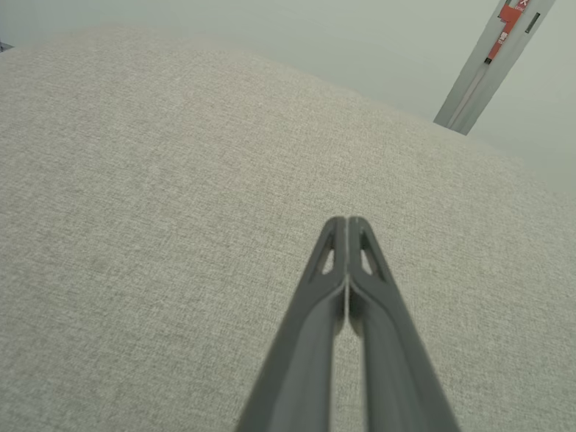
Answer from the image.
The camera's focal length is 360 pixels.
Q1. How much more depth does pixel (483, 49) have than pixel (229, 250) (centimetres)? A rough figure will do.
A1. 40 centimeters

Q2. How much more depth does pixel (421, 84) have than pixel (425, 177) (centimetres)? A rough figure will do.
A2. 38 centimeters

Q3. How much more depth does pixel (388, 151) have than pixel (557, 416) (centimetres)? A rough figure will do.
A3. 14 centimeters

Q4. Give me the depth of pixel (462, 19). Answer in centimetres. A rough figure will do.
A4. 59 centimeters

Q5. How far do you reckon pixel (462, 19) is from pixel (483, 49) (centimetres)? A rough figure will do.
A5. 7 centimeters

